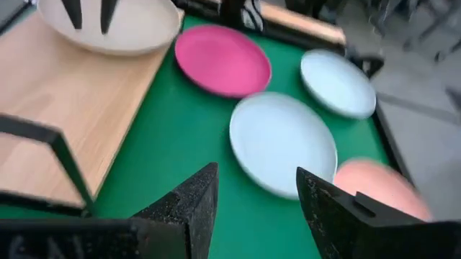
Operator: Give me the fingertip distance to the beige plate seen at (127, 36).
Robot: 36.3 centimeters
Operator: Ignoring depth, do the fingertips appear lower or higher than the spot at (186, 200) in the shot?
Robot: higher
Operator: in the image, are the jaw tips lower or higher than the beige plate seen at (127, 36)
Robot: lower
